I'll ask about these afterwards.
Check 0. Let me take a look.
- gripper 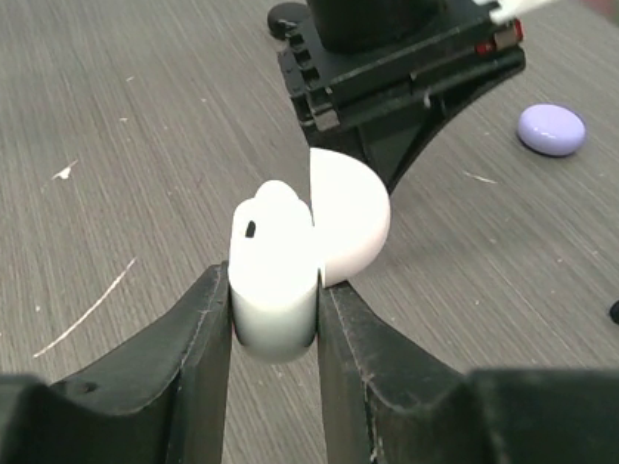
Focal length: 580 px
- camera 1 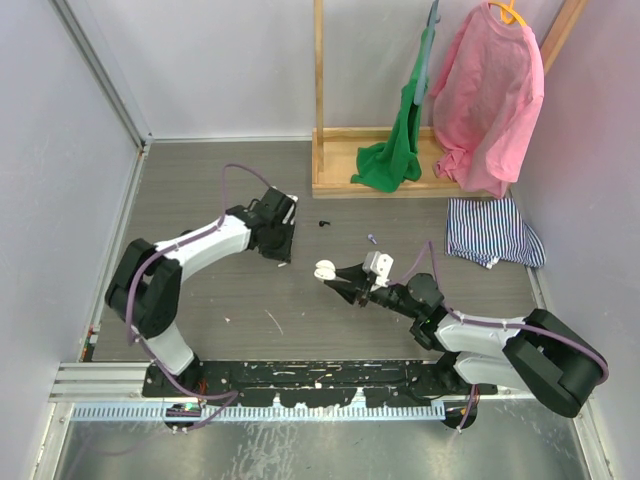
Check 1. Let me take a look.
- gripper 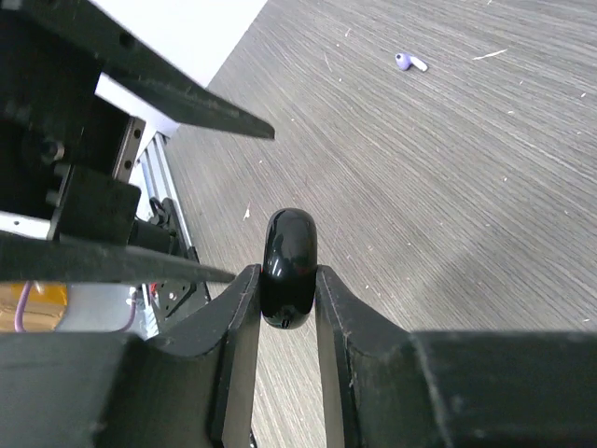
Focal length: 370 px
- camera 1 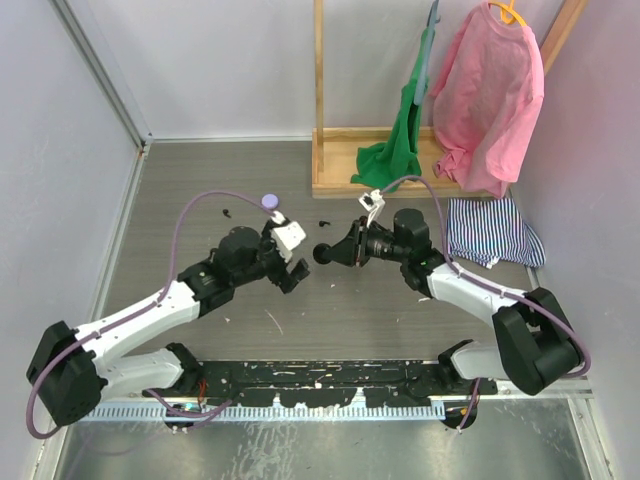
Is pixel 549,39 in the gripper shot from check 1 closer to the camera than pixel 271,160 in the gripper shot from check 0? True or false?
true
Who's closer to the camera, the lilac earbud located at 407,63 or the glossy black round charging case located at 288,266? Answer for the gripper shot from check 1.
the glossy black round charging case
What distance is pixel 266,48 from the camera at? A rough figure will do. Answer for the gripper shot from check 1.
545 millimetres
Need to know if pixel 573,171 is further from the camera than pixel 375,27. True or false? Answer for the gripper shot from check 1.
false
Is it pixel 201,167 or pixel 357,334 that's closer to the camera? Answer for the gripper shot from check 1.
pixel 357,334
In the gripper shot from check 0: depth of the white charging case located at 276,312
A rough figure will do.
123 millimetres
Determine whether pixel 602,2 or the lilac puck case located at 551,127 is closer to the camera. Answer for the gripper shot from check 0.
pixel 602,2
